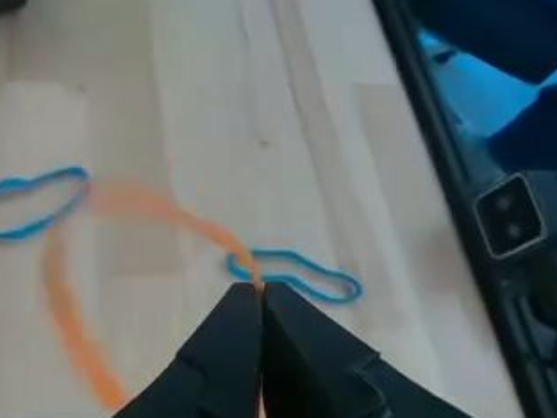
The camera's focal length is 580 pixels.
The spot at <202, 238> is how far from the camera?
A. 1321 millimeters B. 329 millimeters C. 659 millimeters
-> B
the depth at the spot at <490, 50>?
A. 1065 millimeters B. 4821 millimeters C. 2266 millimeters D. 10258 millimeters
-> A
The spot at <252, 56> is how far from the camera?
A. 903 millimeters B. 1343 millimeters C. 607 millimeters D. 409 millimeters
-> D
I want to know how far the spot at <490, 50> is from the spot at <432, 236>.
A. 2623 millimeters B. 784 millimeters C. 1434 millimeters
-> B
Depth of the spot at <432, 236> from the viewer?
A. 210 millimeters B. 113 millimeters C. 389 millimeters
-> C
Tell me the distance between the camera and the spot at <556, 349>.
A. 651 millimeters B. 115 millimeters C. 205 millimeters D. 366 millimeters
-> D
